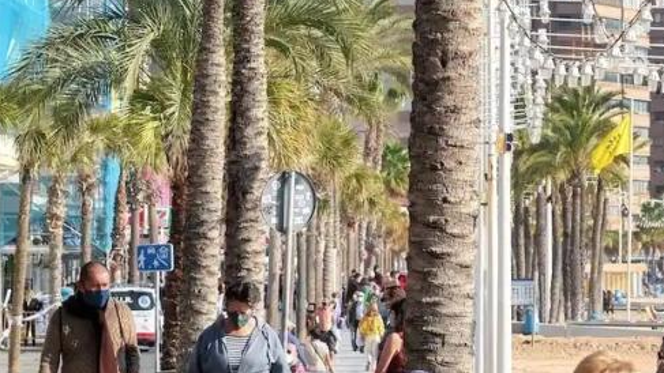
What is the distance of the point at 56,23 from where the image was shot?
47.9 meters

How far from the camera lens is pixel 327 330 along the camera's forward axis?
4469 cm

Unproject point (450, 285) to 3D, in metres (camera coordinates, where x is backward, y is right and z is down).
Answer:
(-17.56, 0.79, 0.66)

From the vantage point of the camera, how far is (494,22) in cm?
4294

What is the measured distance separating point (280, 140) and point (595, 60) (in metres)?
8.79

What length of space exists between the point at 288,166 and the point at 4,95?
9.24 metres

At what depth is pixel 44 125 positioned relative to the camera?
5653cm

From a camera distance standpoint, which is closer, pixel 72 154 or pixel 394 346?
pixel 394 346

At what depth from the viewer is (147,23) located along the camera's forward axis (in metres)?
41.4

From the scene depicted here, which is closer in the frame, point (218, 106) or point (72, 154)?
point (218, 106)

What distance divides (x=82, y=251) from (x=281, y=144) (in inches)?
1147

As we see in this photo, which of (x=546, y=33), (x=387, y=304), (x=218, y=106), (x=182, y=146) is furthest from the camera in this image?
(x=546, y=33)

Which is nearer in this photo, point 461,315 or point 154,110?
point 461,315

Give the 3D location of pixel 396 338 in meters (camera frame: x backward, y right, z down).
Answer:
(-16.77, 0.41, 0.97)

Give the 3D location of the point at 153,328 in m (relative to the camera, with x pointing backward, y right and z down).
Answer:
(-70.46, -4.78, 3.82)

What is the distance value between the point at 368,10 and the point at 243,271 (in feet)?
143

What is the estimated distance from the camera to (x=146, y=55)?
136 feet

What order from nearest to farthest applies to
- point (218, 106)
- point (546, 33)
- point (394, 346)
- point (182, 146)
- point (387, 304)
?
1. point (394, 346)
2. point (387, 304)
3. point (218, 106)
4. point (182, 146)
5. point (546, 33)

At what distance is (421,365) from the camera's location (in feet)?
57.8

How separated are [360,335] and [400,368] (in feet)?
164

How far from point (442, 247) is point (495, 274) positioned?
17473mm

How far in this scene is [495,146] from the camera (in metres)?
37.5

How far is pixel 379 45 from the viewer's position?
71.7 meters
